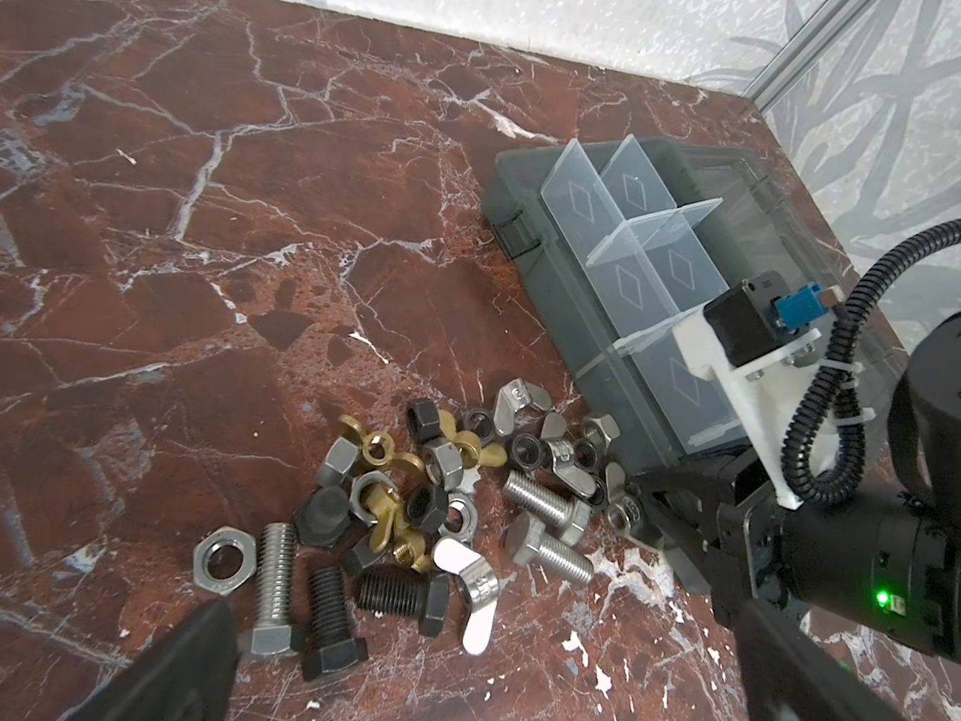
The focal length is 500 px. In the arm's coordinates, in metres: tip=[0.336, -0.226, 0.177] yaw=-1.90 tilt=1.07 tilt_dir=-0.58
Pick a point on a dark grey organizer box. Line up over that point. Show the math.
Dark grey organizer box: pixel (522, 212)
Where the gripper would land: (348, 652)
Error right in the image: about 0.075 m
Error up in the image: about 0.238 m
Image right, in the arm's axes = (cos(yaw), sin(yaw)) = (cos(-1.90), sin(-1.90)) = (-0.323, -0.946)
Image up, in the arm's axes = (-sin(yaw), cos(yaw)) = (0.946, -0.323)
Move = error right * image right + error up * image up = 0.075 * (-0.323, -0.946) + 0.238 * (0.946, -0.323) = (0.201, -0.148) m
New position = tip + move = (0.336, -0.226) + (0.201, -0.148) = (0.537, -0.374) m
Length of the move = sqrt(0.201^2 + (-0.148)^2) = 0.250 m
Lined up before moving (within 0.02 m)? 0.250 >= 0.02, so no
